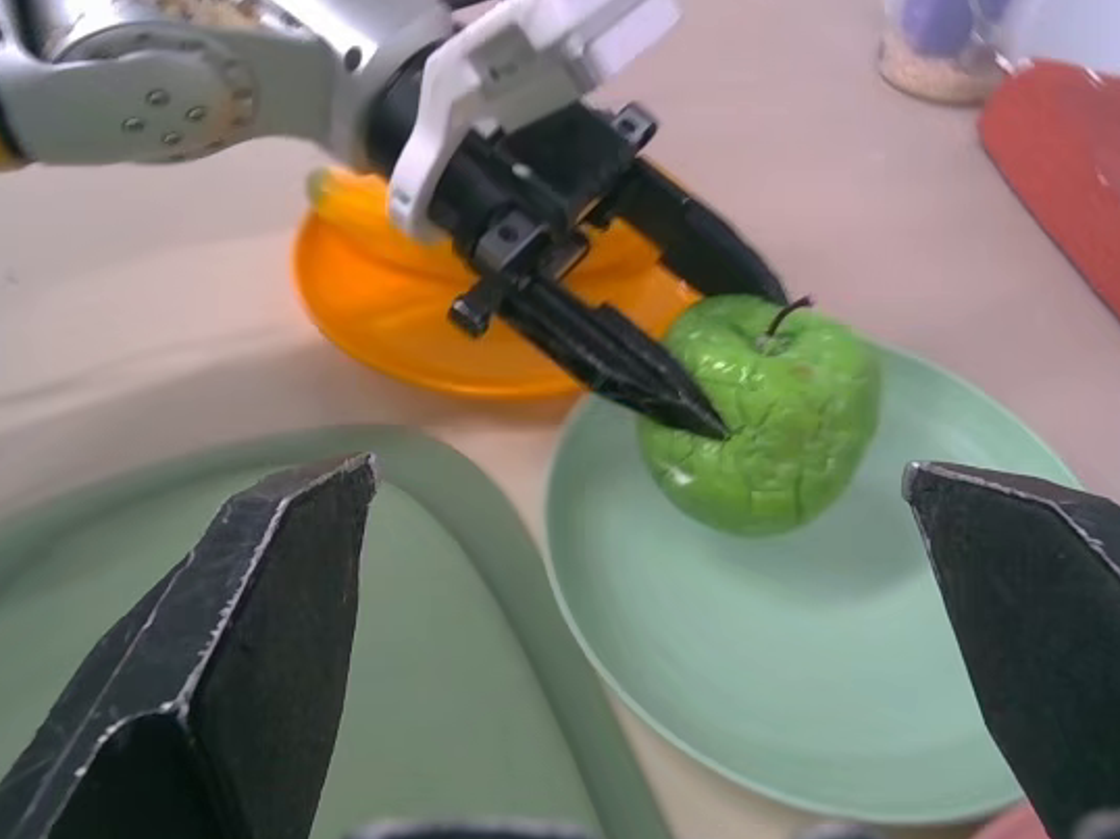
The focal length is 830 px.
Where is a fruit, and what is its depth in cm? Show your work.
Location: (790, 379)
Edges: (728, 532), (792, 307)
Apparent size = sqrt((792 - 728)^2 + (532 - 307)^2) = 234 px
True size: about 7.3 cm
Distance = focal length * true size / apparent size = 830 * 7.3 / 234 = 25.9 cm
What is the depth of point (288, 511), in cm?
7.5
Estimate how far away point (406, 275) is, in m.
0.366
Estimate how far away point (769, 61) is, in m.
0.578
